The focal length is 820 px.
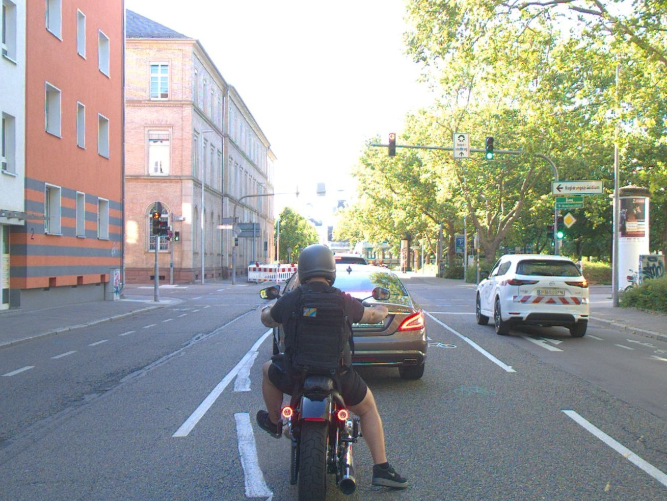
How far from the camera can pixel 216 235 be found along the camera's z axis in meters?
57.5

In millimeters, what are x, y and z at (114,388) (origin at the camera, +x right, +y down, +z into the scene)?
(-2703, 1621, 10232)

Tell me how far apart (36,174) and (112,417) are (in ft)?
52.4

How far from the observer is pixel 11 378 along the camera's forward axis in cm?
1107

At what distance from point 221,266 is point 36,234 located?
3754cm

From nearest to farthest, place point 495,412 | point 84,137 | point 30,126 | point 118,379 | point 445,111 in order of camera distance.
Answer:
point 495,412
point 118,379
point 30,126
point 84,137
point 445,111

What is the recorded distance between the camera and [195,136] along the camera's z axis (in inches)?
1980

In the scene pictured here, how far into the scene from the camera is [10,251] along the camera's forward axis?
72.5ft

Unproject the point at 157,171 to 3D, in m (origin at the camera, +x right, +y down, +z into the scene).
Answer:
(-10.40, -4.49, 49.17)

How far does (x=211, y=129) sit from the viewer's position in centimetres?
5568

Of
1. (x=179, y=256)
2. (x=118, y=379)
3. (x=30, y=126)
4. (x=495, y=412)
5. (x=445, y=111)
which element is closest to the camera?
(x=495, y=412)

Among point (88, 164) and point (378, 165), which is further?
point (378, 165)

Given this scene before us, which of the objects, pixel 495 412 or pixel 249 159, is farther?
pixel 249 159

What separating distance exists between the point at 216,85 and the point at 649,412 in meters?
51.8

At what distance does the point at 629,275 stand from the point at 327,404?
81.0 ft

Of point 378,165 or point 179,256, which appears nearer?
point 179,256

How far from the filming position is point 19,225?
21716mm

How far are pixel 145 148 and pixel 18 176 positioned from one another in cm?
2747

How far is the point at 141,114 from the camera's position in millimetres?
48580

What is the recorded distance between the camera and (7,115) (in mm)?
21039

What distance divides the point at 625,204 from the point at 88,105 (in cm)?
2022

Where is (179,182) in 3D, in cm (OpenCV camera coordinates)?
(-899, -380, 4850)

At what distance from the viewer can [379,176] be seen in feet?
256
